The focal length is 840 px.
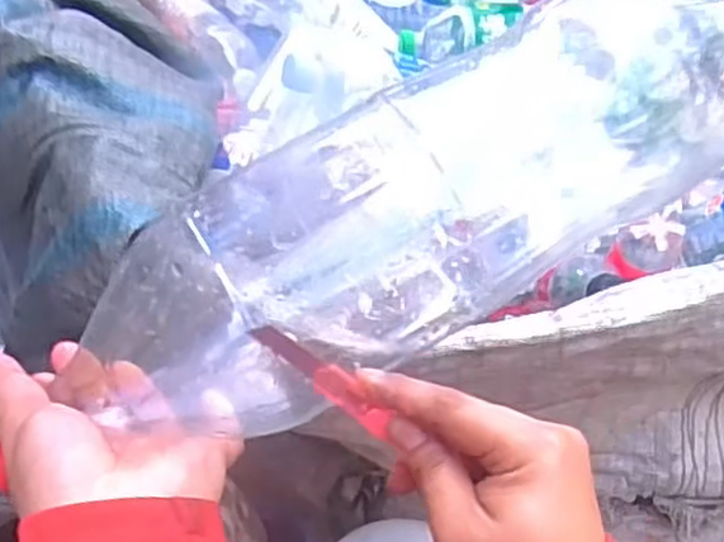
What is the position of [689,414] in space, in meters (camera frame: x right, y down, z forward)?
(0.286, 0.125, 0.693)

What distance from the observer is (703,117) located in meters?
0.373

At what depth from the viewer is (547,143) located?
39.9cm

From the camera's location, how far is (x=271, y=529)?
2.840 ft

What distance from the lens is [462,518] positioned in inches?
11.21

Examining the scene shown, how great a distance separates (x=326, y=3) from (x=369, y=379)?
65.6 cm

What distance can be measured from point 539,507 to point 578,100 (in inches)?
7.74

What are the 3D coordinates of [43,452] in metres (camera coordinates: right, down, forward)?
(-0.107, 0.064, 0.293)

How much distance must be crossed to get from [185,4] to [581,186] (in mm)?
752

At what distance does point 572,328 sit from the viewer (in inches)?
19.83

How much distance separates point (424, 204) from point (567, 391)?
24.6cm

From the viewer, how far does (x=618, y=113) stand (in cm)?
38.3

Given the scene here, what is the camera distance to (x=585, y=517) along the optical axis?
11.27 inches

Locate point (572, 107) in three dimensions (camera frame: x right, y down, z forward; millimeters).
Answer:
(98, -72, 392)

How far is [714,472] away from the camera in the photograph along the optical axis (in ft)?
2.315

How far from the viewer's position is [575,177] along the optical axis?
399mm
